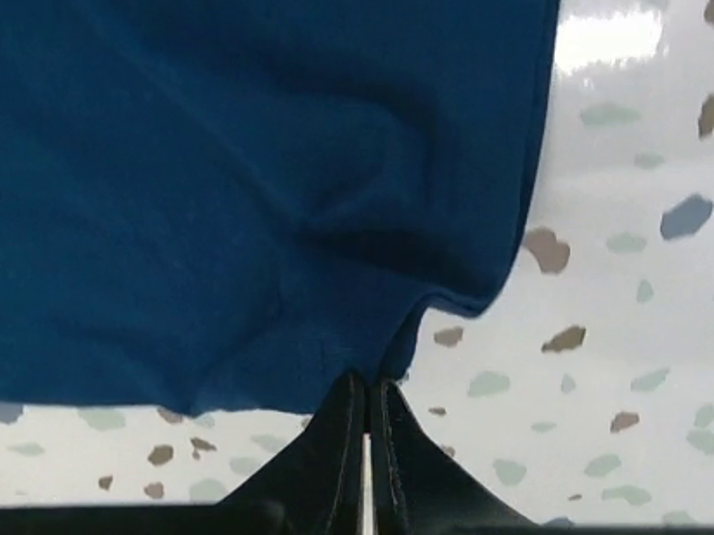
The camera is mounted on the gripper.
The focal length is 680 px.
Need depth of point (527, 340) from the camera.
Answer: About 22.3 centimetres.
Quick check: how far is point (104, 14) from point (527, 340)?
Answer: About 15.6 centimetres.
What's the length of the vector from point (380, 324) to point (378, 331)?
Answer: About 0.2 centimetres.
